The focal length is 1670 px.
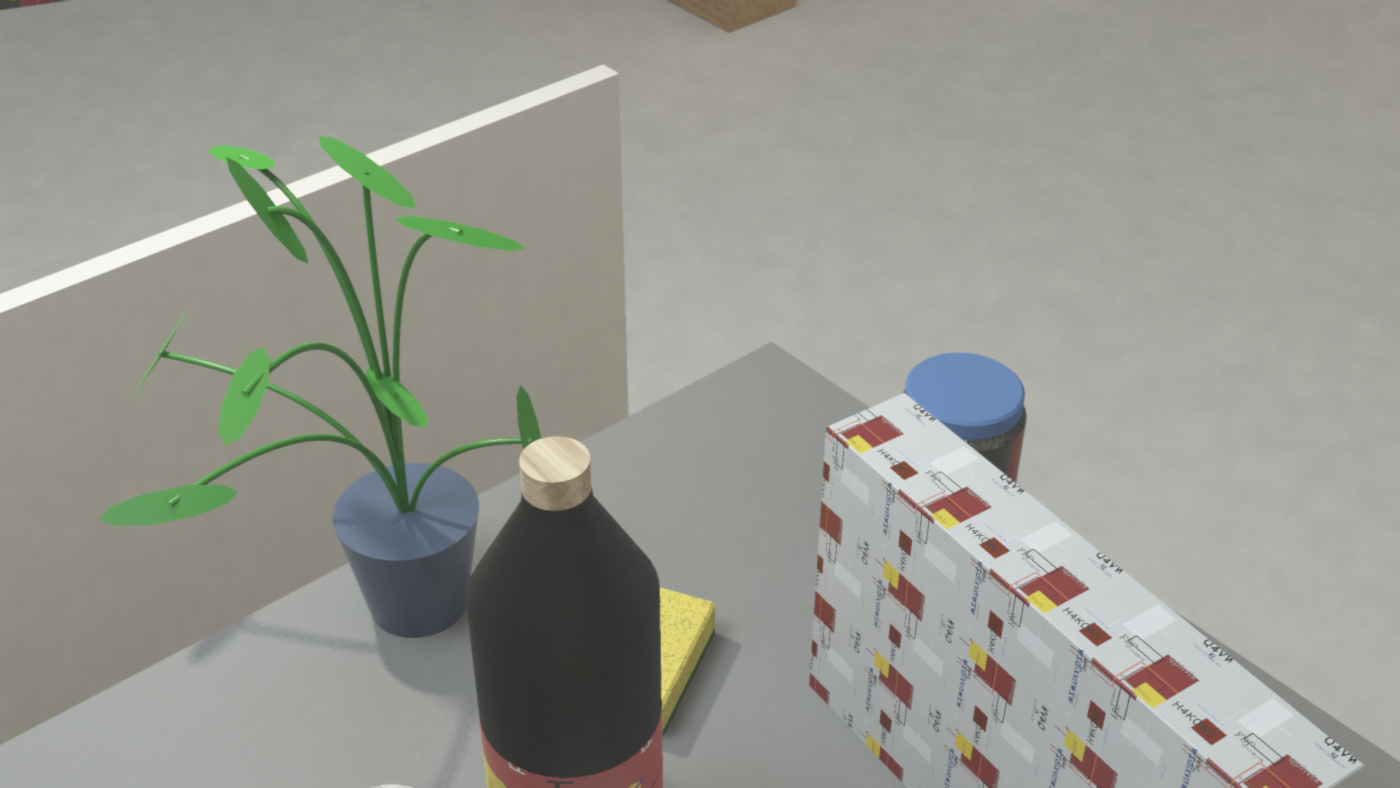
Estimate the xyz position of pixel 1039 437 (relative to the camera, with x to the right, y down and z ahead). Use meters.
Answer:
(0.450, 0.058, 2.218)

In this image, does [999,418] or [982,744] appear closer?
[982,744]

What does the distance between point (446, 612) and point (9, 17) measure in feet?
8.46

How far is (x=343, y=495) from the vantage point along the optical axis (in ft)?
3.41

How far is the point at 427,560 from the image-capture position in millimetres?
999

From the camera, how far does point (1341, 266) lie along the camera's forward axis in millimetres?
2540

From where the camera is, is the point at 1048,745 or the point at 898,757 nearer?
the point at 1048,745

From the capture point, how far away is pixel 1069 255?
2.56 metres

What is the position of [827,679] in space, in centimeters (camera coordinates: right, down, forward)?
(7.6, 17.0, 99.9)

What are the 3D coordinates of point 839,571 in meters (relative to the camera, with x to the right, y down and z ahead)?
(0.078, 0.100, 0.940)

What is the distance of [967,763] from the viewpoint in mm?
894

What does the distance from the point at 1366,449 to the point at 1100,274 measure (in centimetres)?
49.0

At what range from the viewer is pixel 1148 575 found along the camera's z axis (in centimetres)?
201.5

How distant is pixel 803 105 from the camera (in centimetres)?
292.9

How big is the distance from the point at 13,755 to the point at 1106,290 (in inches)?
72.79

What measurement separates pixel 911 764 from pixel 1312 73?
2438 mm

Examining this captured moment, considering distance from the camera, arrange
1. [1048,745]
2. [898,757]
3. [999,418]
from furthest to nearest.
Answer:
[999,418]
[898,757]
[1048,745]

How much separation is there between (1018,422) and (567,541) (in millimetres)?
435

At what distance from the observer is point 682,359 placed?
234.9 cm

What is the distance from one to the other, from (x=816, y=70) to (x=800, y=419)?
75.18 inches

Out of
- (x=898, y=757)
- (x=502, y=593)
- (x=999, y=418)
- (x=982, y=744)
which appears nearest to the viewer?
(x=502, y=593)

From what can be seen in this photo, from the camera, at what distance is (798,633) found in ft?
3.47

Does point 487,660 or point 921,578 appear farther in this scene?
point 921,578
